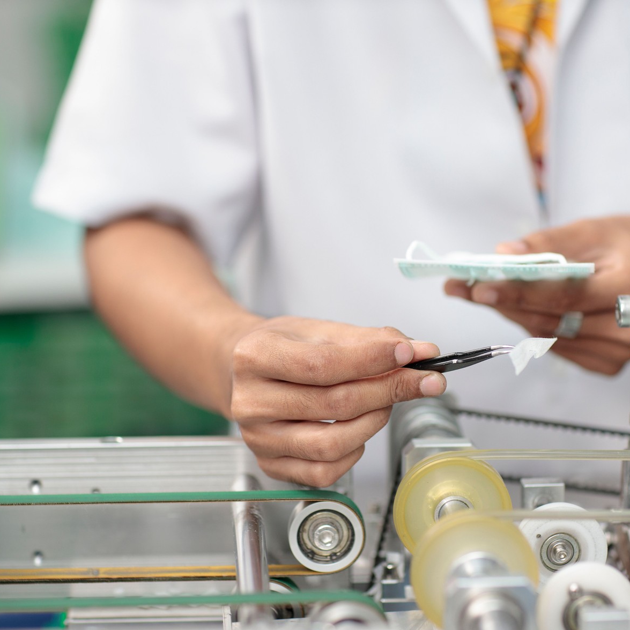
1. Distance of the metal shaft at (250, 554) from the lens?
around 100.2cm
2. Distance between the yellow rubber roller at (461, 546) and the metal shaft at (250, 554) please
around 15.6cm
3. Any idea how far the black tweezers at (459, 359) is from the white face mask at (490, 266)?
around 8.8cm
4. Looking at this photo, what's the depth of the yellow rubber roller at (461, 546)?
around 94.2cm
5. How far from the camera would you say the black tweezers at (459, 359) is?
around 105.2cm
